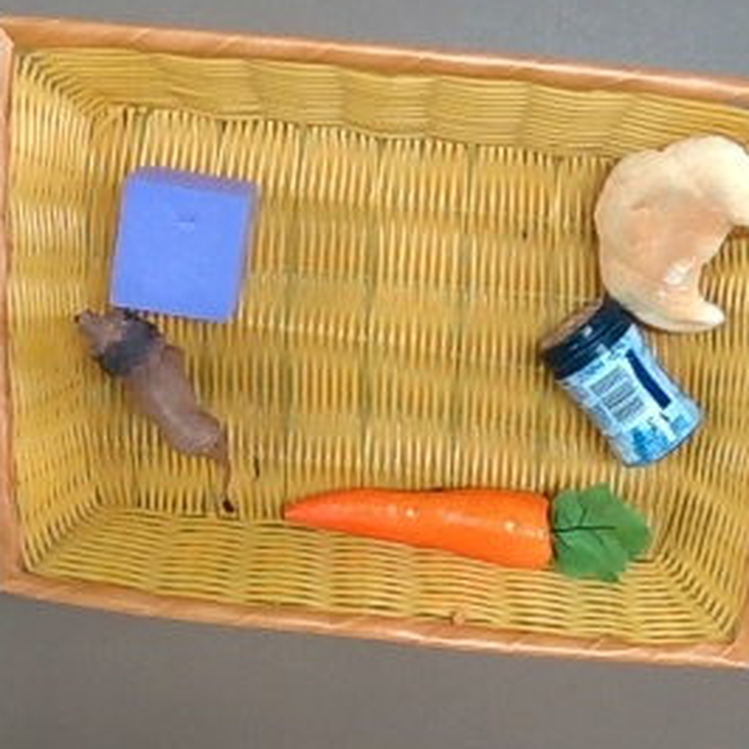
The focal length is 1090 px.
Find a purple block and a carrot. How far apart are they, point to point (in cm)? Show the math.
Purple block: at (187, 223), depth: about 51.4 cm
Carrot: at (587, 533), depth: about 56.5 cm
Difference across the image: about 25.1 cm
Depth difference = 56.5 - 51.4 = 5.1 cm
Distance = sqrt(difference across the image^2 + depth difference^2) = sqrt(25.1^2 + 5.1^2) = 25.6 cm
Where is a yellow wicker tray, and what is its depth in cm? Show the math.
Position in the image: (423, 243)
Edge pixels: (361, 636), (410, 52)
Size in pixels = sqrt((410 - 361)^2 + (636 - 52)^2) = 586 px
True size: about 28.2 cm
Distance from the camera = focal length * true size / size in pixels = 1090 * 28.2 / 586 = 52.5 cm
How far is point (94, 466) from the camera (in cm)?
59.1
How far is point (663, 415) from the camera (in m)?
0.540
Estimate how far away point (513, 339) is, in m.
0.577
